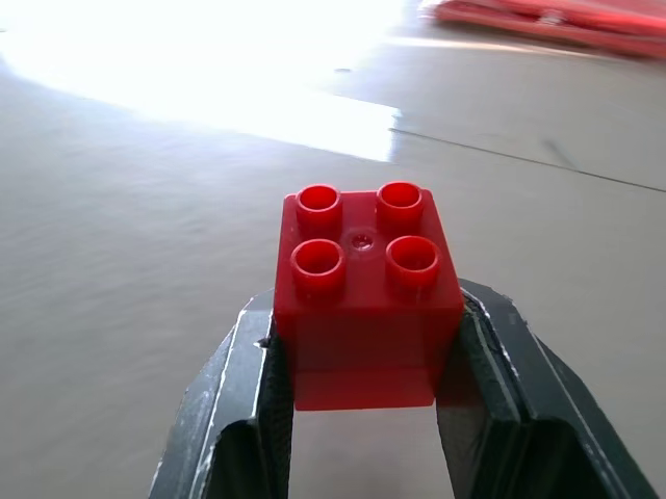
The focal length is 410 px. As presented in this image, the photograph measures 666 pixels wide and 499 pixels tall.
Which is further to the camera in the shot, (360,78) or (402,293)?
(360,78)

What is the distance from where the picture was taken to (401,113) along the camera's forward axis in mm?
246

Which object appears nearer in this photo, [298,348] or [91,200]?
[298,348]

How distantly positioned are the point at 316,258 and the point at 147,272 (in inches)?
3.73

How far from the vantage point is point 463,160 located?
21.0cm

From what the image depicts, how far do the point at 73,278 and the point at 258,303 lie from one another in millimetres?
98

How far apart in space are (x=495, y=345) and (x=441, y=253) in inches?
0.74

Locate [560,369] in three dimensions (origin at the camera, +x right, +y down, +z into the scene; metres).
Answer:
(0.035, 0.018, 0.061)

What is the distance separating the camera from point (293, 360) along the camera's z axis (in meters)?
0.077

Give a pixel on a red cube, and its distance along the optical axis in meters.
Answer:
[363, 301], 0.070 meters

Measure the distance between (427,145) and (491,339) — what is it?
0.564 ft

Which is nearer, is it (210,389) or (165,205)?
(210,389)

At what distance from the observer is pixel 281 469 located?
6.9cm

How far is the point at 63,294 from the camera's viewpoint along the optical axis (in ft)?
0.452

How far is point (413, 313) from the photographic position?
0.069 metres

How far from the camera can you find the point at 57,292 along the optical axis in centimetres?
13.8

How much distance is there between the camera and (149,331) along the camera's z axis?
0.413 feet

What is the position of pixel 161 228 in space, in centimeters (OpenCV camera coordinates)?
(-6.5, -0.9, 16.3)
